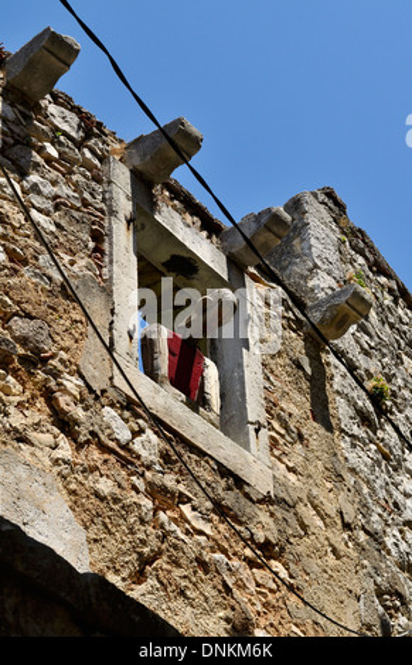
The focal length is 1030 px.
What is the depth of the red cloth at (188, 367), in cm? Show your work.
Edge pixels: (191, 339), (191, 401)
Physical span ≈ 32.2 cm
Span in pixels = 401 - 339 = 62 px
Distance = focal length * physical span / span in pixels = 1030 * 32.2 / 62 = 534.9 cm
